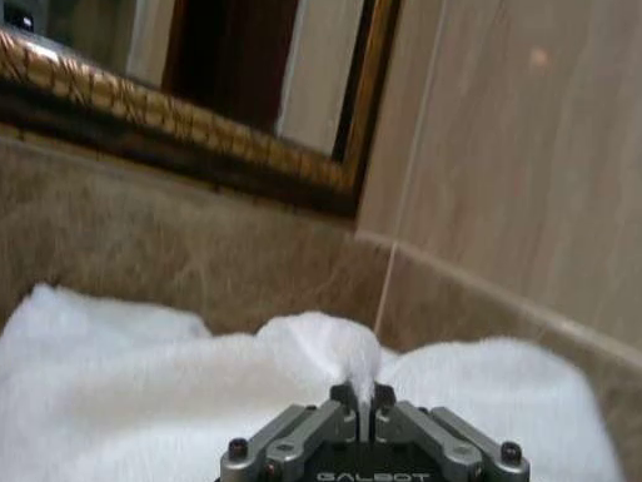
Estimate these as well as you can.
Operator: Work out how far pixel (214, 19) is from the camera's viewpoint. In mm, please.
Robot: 1297
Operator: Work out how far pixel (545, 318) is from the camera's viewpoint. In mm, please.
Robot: 386
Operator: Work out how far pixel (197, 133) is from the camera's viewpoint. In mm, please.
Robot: 368
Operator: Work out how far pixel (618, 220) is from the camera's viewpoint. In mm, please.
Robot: 359
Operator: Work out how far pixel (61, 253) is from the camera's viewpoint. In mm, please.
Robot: 332
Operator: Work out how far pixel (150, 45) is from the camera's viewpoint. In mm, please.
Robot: 1547
